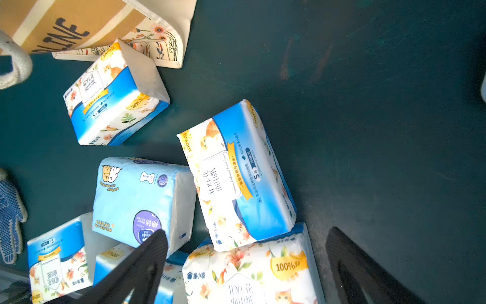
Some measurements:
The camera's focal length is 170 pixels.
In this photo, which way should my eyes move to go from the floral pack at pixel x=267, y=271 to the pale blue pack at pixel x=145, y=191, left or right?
Left.
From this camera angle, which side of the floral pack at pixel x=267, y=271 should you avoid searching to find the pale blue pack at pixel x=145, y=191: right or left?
Right.
